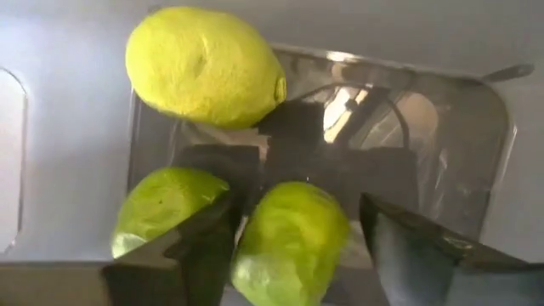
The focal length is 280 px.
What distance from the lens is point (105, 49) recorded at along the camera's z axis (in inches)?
5.28

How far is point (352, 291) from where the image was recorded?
148mm

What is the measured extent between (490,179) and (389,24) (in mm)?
92

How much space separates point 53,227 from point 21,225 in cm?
1.8

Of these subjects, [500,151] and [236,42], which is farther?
[500,151]

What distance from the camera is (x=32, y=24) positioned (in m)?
0.133

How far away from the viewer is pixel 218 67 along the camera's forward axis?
8.5 cm

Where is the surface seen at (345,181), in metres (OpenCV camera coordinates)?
(0.036, 0.013, 0.139)

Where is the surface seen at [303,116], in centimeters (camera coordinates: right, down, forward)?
(1.4, -1.9, 13.5)

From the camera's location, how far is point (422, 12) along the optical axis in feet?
0.417

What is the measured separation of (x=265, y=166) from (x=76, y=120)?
0.328ft

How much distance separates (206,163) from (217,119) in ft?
0.165

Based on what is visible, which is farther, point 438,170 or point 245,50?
point 438,170

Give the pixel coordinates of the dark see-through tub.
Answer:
(476, 127)

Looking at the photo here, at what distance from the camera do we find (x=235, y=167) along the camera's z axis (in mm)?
140

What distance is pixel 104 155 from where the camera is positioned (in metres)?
0.142

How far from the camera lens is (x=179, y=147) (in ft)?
0.457
